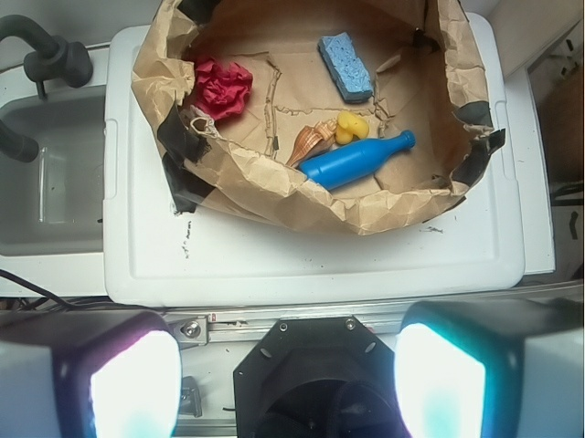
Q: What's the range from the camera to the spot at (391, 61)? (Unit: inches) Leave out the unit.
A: 11.4
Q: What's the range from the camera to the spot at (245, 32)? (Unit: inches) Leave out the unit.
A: 11.5
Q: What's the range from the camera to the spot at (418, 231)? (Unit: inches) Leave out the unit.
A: 11.5
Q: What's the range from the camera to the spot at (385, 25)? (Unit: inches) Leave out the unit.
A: 11.4
